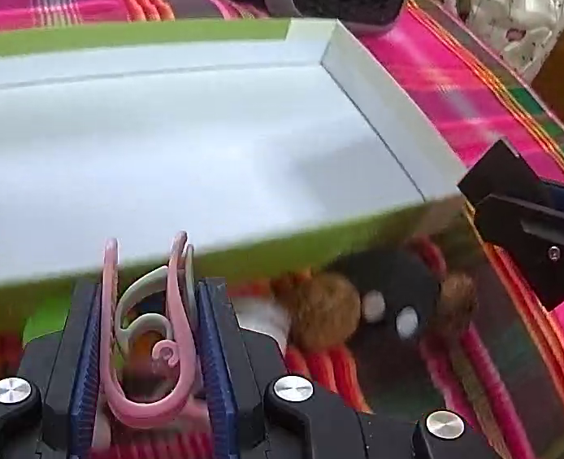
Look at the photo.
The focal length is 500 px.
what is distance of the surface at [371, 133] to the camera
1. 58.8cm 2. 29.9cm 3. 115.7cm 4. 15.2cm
2
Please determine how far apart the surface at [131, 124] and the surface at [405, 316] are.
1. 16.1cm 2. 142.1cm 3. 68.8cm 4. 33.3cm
1
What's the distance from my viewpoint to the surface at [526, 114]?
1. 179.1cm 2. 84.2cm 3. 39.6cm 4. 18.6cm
3
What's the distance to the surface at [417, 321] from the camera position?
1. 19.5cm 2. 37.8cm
1
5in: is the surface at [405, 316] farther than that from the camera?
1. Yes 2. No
1
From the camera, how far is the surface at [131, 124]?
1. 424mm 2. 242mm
2
